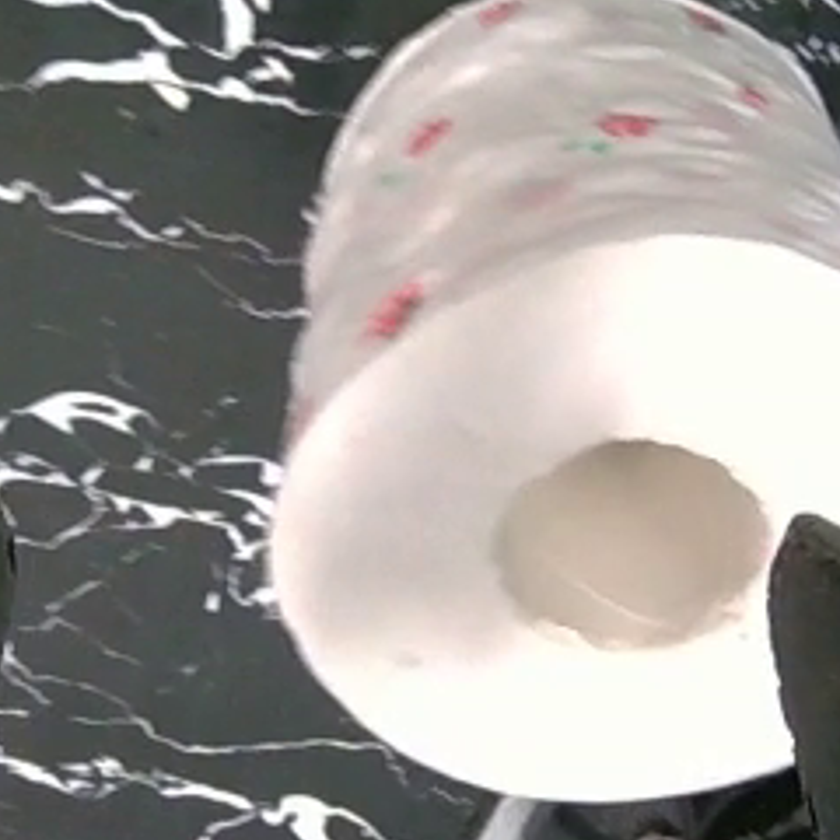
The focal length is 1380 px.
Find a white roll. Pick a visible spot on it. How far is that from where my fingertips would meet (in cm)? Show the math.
Where the fingertips would meet: at (381, 530), depth ≈ 14.9 cm
White roll: at (621, 327), depth ≈ 18.1 cm
Ahead = object depth - fingertip depth = 18.1 - 14.9 = 3.2 cm
Right of the fingertips ≈ 3.1 cm
Down from the fingertips ≈ -2.3 cm
Straight-line distance = √(ahead² + right² + down²) = √(3.2² + 3.1² + (-2.3)²) = 5.0 cm
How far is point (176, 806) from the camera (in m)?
0.402
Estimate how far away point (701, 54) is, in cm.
24.7
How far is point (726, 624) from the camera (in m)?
0.208
